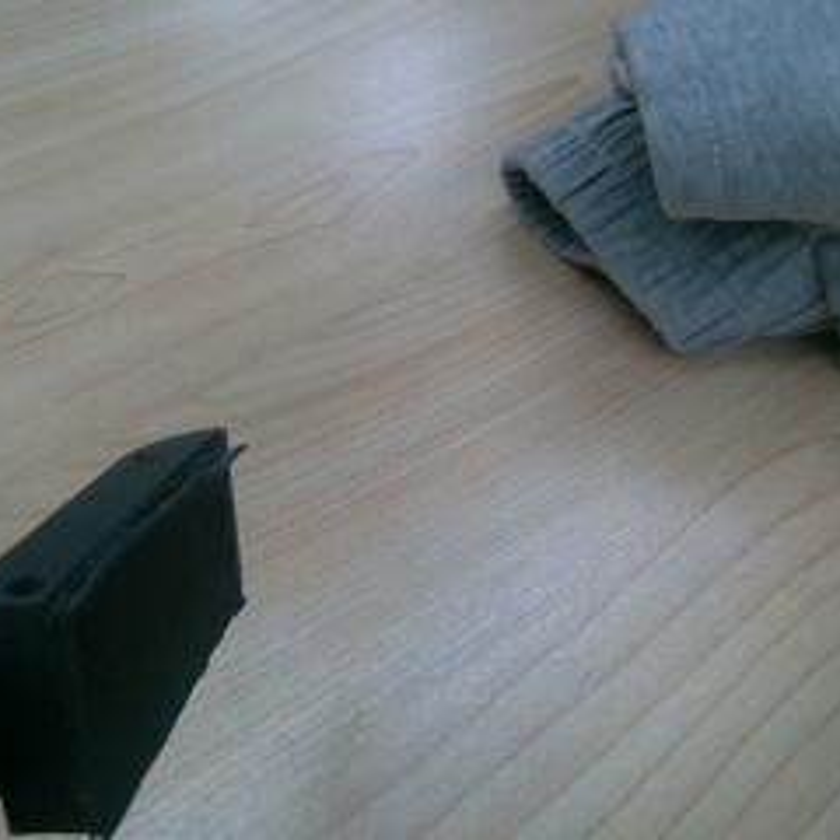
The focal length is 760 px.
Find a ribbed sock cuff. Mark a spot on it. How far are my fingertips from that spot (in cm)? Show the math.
Where the fingertips would meet: pixel (542, 469), depth ≈ 11.4 cm
Ribbed sock cuff: pixel (645, 229), depth ≈ 19.9 cm
Ahead = object depth − fingertip depth = 19.9 − 11.4 = 8.5 cm
Right of the fingertips ≈ 3.4 cm
Down from the fingertips ≈ -5.7 cm
Total distance = √(ahead² + right² + down²) = √(8.5² + 3.4² + (-5.7)²) = 10.8 cm
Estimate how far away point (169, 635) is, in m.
0.08
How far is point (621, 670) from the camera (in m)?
0.16
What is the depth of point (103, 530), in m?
0.07
